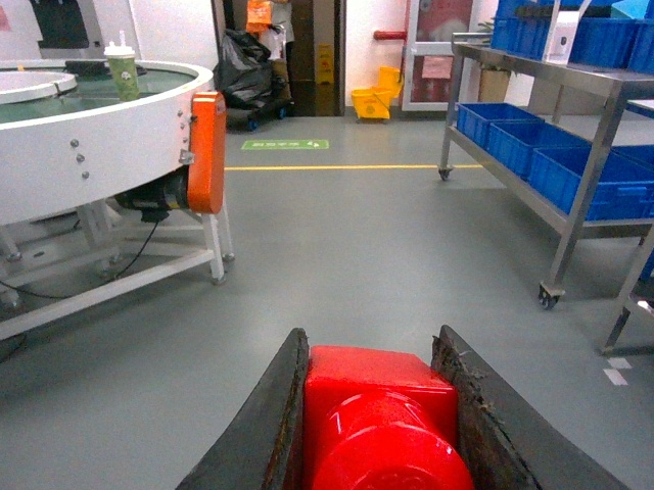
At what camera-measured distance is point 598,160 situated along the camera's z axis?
1.378 metres

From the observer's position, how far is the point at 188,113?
144.3cm

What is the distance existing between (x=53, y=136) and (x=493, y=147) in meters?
1.963

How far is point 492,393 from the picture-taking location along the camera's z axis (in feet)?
0.241

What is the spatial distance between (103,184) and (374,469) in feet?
4.397

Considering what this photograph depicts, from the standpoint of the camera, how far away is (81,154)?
1121 mm

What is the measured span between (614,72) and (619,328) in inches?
36.07

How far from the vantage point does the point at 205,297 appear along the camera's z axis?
1.785 meters

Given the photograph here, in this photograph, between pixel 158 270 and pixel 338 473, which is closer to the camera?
pixel 338 473

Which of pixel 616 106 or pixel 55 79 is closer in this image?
pixel 616 106

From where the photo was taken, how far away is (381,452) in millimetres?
65

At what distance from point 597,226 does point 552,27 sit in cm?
88.2

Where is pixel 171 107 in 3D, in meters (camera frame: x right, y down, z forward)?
(-0.530, -0.489, 1.353)

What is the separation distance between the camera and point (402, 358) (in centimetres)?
9.7

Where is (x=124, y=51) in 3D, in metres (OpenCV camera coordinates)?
(-0.657, -0.648, 1.296)

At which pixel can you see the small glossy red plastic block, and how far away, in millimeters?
[380, 419], 72 millimeters

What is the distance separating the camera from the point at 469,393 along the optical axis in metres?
0.076

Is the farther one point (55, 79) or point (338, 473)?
point (55, 79)
